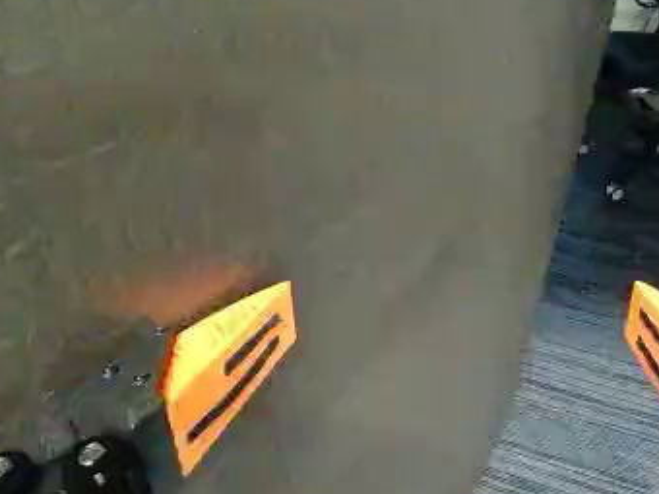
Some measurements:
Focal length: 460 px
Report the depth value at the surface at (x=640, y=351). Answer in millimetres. Roughly 155 millimetres.
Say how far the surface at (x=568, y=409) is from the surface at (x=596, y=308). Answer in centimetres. Roughly 35.6 centimetres.
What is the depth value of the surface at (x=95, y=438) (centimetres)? Roughly 12.9 centimetres.
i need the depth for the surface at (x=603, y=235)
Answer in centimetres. Roughly 147.7 centimetres.
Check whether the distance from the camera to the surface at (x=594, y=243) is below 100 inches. Yep.
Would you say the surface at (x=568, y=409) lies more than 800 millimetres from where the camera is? Yep.
